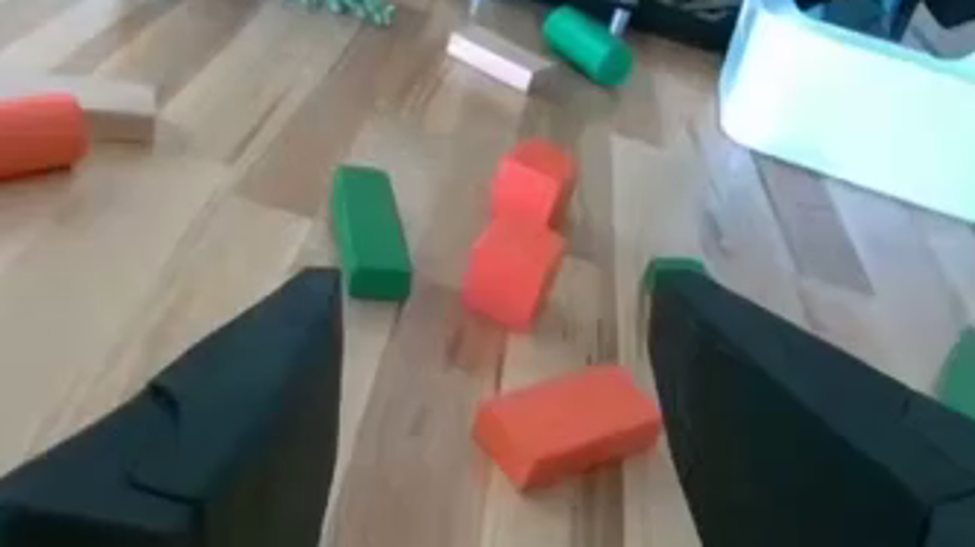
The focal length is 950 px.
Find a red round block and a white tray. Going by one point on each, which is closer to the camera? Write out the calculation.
Red round block: at (516, 250), depth ~ 36.8 cm
White tray: at (926, 127), depth ~ 54.5 cm
Depths: 36.8 < 54.5
Closer to the camera: red round block
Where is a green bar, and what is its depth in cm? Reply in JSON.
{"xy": [367, 220], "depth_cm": 38.8}
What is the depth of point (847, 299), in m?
0.45
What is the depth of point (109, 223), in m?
0.37
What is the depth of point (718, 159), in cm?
56.2
